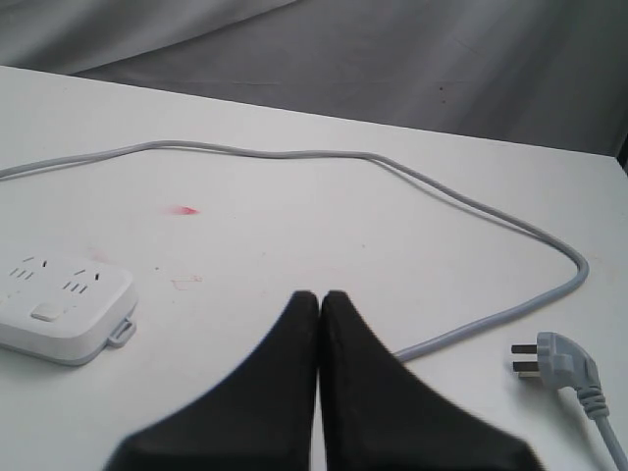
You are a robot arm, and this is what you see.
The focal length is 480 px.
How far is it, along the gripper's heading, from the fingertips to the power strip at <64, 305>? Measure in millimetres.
179mm

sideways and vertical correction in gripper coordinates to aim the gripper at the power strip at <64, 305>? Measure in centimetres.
16.1cm left and 9.2cm down

